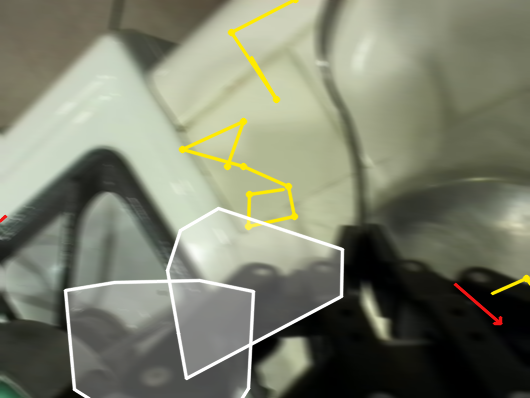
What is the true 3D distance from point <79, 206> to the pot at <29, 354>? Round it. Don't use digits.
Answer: nine centimetres
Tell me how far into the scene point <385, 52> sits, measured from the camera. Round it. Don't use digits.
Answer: twenty centimetres
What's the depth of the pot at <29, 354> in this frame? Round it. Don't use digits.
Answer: twenty-four centimetres
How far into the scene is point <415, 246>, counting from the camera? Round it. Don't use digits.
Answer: nineteen centimetres
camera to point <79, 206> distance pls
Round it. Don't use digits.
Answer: twenty-six centimetres
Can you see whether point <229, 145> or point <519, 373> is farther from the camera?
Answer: point <229, 145>
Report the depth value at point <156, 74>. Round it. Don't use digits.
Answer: twenty-five centimetres
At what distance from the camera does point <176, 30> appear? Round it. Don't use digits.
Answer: one hundred thirty centimetres
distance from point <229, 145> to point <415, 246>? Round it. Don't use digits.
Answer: twelve centimetres
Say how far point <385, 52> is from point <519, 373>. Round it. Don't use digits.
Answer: seventeen centimetres
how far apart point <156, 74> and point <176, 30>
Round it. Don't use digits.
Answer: one hundred seventeen centimetres
